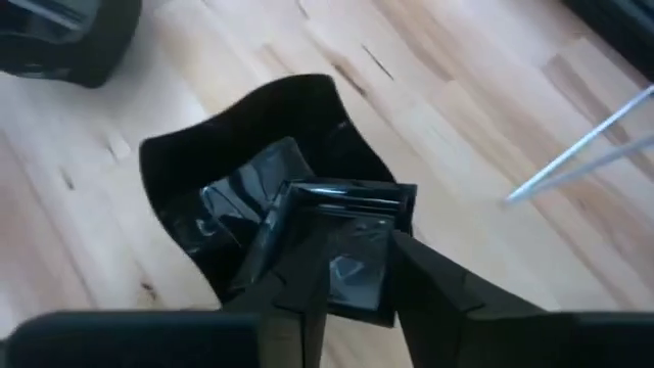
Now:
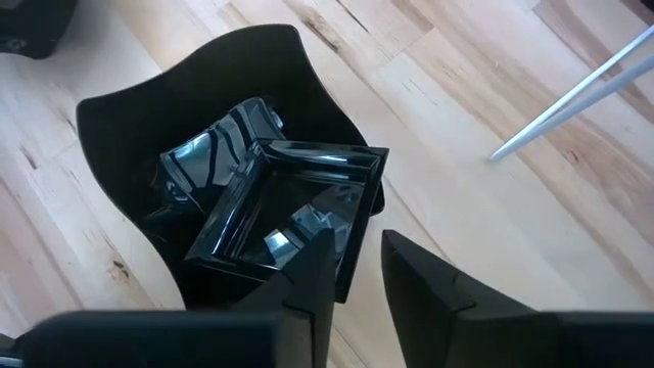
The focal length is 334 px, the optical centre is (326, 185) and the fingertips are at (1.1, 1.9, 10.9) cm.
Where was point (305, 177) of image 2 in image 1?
[334, 211]
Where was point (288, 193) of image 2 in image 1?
[319, 227]
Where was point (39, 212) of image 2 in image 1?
[71, 231]
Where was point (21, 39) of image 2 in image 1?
[71, 68]
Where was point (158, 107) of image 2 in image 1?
[207, 142]
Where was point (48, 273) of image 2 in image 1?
[75, 292]
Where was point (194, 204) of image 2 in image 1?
[229, 234]
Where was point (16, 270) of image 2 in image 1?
[45, 286]
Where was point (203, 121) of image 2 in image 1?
[240, 157]
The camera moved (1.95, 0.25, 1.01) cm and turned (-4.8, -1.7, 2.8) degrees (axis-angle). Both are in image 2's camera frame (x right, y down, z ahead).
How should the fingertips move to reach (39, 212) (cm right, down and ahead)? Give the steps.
In image 1: (71, 231)
Lens distortion: small
Without the rotation = (71, 231) rotated by (4.8, 1.7, -2.8) degrees = (90, 214)
Disparity in x = 90 − 39 = 51 px
Pixels from centre = 90 − 326 = -236 px
Depth = (focal length × move right − pixels from centre × move ahead) ÷ disparity = (334 × 1.95 − (-236) × 1.01) ÷ 51 = (651.3 − (-238.36)) ÷ 51 = 889.66 ÷ 51 = 17.4 cm
Right of the camera ≈ -15.2 cm
Down from the camera ≈ 1.4 cm
Offset = (right, down, depth) − fingertips = (-15.2, 1.4, 17.4) − (1.1, 1.9, 10.9) = (-16.3, -0.5, 6.5) cm
Between the fingers? no
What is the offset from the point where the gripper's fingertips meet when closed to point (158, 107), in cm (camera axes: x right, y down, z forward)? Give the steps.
In image 1: (207, 142)
Lens distortion: small
Without the rotation = (207, 142) rotated by (4.8, 1.7, -2.8) degrees = (214, 119)
Disparity in x = 214 − 158 = 56 px
Pixels from centre = 214 − 326 = -112 px
Depth = (focal length × move right − pixels from centre × move ahead) ÷ disparity = (334 × 1.95 − (-112) × 1.01) ÷ 56 = (651.3 − (-113.12)) ÷ 56 = 764.42 ÷ 56 = 13.7 cm
Right of the camera = (x − centre x) × depth ÷ focal length = (158 − 326) × 13.7 ÷ 334 = -6.9 cm
Down from the camera = (y − centre y) × depth ÷ focal length = (107 − 185) × 13.7 ÷ 334 = -3.2 cm
Offset = (right, down, depth) − fingertips = (-6.9, -3.2, 13.7) − (1.1, 1.9, 10.9) = (-8.0, -5.1, 2.8) cm
Between the fingers? no
